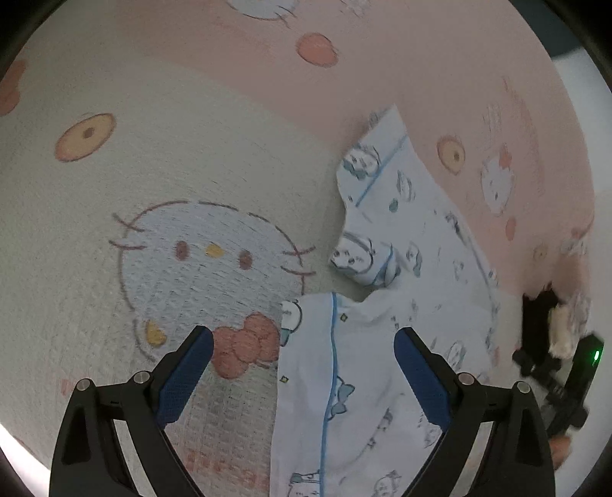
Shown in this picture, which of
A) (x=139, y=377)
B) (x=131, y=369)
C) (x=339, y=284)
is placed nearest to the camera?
(x=139, y=377)

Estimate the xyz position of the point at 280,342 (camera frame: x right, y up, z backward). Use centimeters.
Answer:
(-1.5, -5.5, -14.6)

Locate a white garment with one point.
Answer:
(367,344)

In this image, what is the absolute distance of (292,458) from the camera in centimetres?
12.6

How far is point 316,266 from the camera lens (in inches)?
7.41

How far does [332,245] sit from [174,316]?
136 millimetres

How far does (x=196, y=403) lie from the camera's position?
12.2cm

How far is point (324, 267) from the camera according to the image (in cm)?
19.1

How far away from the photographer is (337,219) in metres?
0.21

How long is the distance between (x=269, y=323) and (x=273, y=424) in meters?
0.08

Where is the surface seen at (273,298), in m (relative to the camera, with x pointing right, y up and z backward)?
(-0.022, -0.029, -0.166)

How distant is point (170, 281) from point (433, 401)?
15.9 cm

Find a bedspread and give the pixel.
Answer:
(153, 172)

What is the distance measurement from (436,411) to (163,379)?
9.6cm

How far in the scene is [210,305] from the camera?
14.5 centimetres

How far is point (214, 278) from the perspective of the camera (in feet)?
0.50

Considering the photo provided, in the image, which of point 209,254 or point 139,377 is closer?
point 139,377

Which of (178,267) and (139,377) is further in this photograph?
(178,267)

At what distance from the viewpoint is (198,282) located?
146 mm
